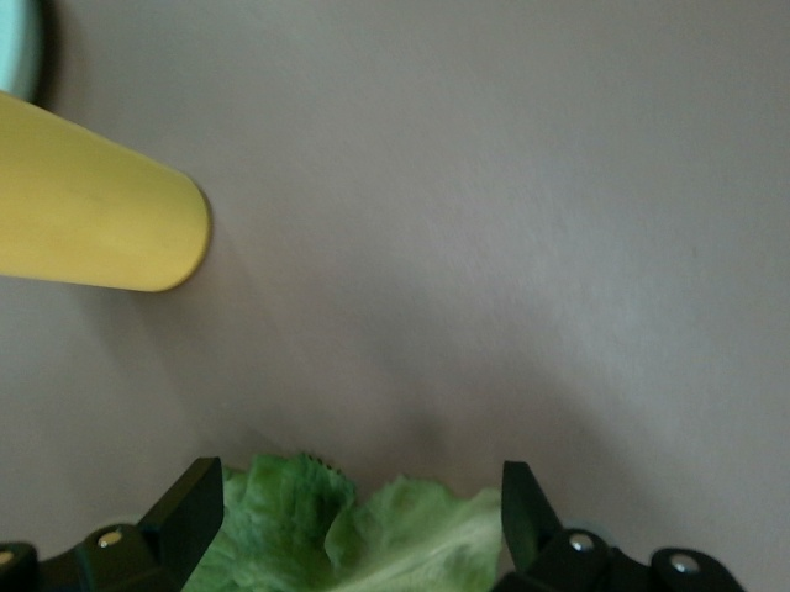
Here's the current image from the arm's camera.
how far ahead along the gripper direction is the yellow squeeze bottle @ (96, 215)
2.3 cm
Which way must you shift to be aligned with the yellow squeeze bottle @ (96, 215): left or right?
left
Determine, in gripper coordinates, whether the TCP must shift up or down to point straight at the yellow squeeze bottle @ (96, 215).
up
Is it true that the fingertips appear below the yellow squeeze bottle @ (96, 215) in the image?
yes
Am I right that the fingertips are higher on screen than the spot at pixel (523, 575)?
yes
